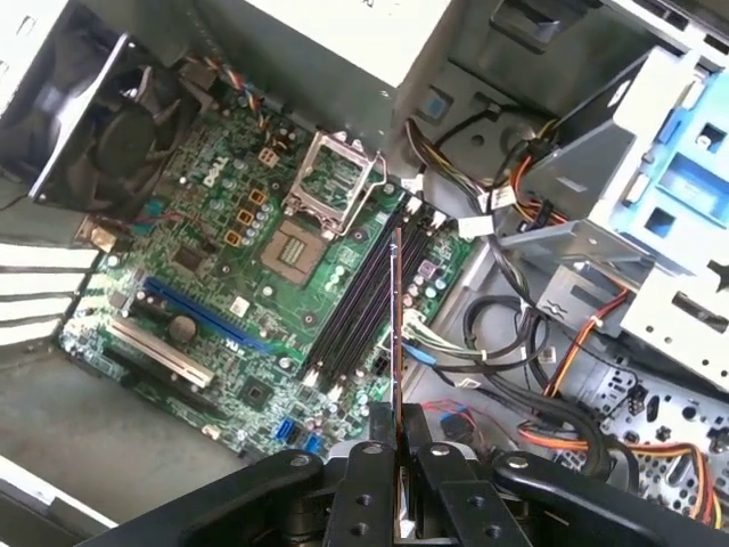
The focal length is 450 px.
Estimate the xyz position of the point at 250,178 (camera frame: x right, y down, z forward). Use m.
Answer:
(-0.089, -0.077, 0.348)

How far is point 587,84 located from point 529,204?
0.09 meters

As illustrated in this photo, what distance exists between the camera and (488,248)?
0.35 metres

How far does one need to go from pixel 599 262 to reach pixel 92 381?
0.36 metres

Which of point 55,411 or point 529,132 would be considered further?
point 529,132

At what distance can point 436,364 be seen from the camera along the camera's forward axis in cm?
33.5

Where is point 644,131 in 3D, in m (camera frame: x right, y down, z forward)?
(0.127, -0.067, 0.203)

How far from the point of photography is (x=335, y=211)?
341 millimetres

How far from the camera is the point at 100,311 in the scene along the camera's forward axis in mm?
351

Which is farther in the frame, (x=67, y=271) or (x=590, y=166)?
(x=67, y=271)

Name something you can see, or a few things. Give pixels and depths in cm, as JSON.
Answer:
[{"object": "motherboard", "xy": [229, 262], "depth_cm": 35.0}]

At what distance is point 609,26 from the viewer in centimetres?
22.9

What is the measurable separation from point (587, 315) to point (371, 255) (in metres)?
0.16

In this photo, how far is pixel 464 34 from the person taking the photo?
31.9 cm

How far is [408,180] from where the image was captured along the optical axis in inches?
14.02

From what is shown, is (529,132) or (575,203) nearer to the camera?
(575,203)

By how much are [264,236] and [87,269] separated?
0.457ft

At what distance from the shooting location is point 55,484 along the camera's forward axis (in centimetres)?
23.4
